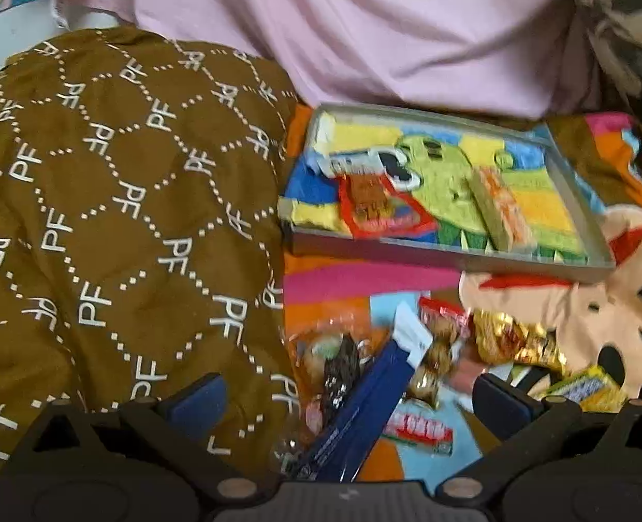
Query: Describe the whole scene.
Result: A shallow grey-edged tray with a colourful cartoon picture on its base holds a few wrapped snacks, and more packets and wrapped sweets lie on a bright, multicoloured patterned fabric in front of it. A brown fabric with white lettering and dotted lines is on the left, and a plain pinkish-lilac fabric is at the top. Black gripper fingers with dark blue pads reach in from the bottom edge.
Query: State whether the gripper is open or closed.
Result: It's open.
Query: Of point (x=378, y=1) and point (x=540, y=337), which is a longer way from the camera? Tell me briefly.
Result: Farther: point (x=378, y=1)
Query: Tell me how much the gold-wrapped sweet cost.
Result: I can't tell its price from the photo.
